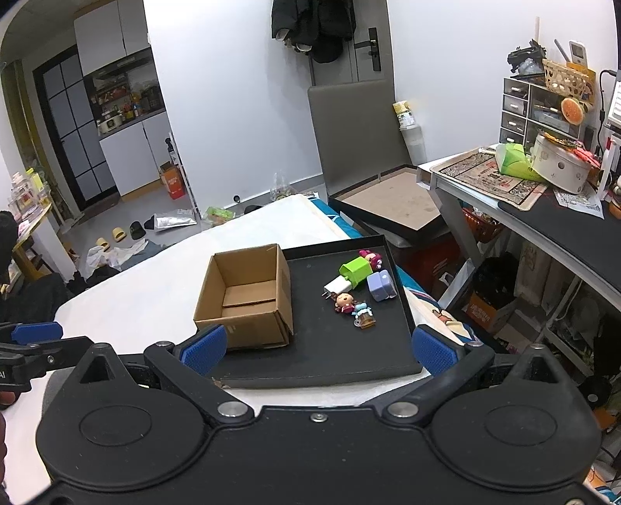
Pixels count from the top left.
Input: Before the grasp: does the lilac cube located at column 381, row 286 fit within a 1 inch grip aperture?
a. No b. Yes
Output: a
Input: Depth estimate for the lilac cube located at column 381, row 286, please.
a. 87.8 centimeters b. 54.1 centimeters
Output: b
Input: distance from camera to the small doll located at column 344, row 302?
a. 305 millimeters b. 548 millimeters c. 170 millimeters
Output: b
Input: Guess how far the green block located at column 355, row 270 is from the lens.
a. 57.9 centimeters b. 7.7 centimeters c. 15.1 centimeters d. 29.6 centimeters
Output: a
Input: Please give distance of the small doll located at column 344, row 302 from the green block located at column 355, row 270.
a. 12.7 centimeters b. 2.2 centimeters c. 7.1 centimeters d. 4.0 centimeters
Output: c
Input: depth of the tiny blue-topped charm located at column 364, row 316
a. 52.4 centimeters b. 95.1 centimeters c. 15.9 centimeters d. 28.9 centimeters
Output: a
